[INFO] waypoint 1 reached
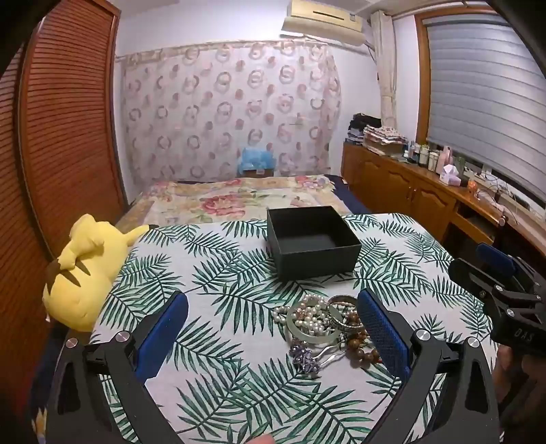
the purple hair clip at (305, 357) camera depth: 0.20 meters.
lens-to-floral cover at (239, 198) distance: 1.26 meters.
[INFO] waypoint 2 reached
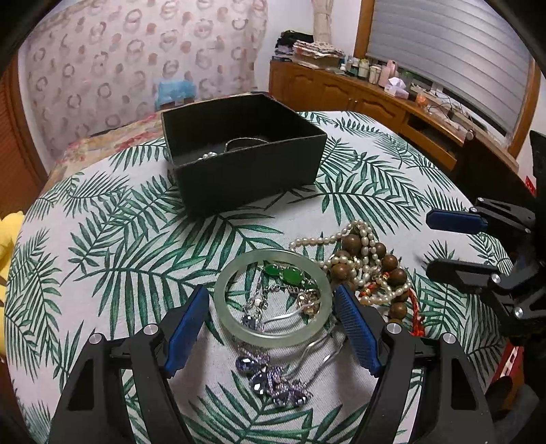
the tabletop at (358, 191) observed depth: 0.21 meters.
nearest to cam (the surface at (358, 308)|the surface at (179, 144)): The surface at (358, 308).
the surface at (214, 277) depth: 0.14 meters.
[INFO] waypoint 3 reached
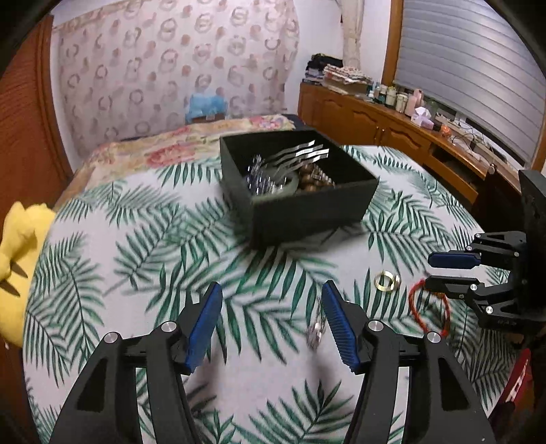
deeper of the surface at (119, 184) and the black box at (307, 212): The surface at (119, 184).
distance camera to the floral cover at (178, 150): 0.94 meters.
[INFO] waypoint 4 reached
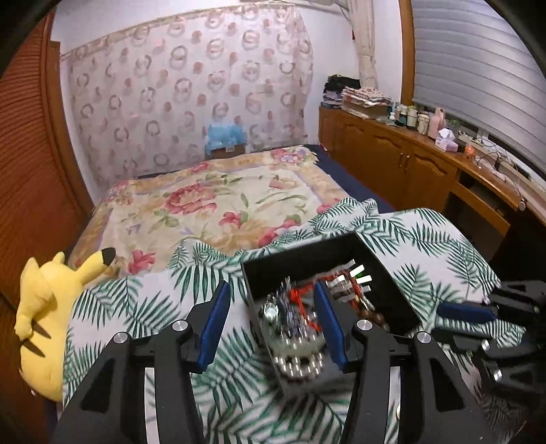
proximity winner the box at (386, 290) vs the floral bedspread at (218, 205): The box.
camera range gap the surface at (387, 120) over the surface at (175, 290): 1.05 meters.
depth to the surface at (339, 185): 0.99 meters.
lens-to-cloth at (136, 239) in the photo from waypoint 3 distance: 0.18 meters.
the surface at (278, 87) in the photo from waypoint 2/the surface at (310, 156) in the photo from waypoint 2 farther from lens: The surface at (278, 87) in the photo from waypoint 2.
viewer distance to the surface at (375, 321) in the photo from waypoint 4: 0.17 meters.
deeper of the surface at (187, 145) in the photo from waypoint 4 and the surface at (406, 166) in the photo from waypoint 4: The surface at (187, 145) in the photo from waypoint 4.
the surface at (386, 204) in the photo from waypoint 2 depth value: 0.20 meters.
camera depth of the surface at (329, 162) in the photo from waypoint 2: 0.23 meters.
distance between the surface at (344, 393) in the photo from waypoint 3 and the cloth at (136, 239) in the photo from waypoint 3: 0.23 meters.
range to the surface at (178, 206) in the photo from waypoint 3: 0.22 meters.
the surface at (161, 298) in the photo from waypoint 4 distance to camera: 0.22 meters.
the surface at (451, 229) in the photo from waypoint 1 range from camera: 1.00 meters.
